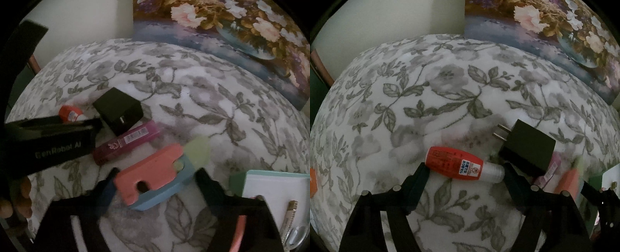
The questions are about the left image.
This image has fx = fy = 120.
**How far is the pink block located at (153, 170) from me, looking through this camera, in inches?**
Around 3.9 inches.

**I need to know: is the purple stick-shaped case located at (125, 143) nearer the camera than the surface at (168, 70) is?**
Yes.

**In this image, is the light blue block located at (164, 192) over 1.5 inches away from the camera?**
Yes.

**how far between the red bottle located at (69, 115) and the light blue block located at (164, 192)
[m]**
Around 0.153 metres.

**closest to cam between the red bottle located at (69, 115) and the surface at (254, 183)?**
The surface at (254, 183).

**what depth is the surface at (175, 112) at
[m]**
Around 0.146 metres.

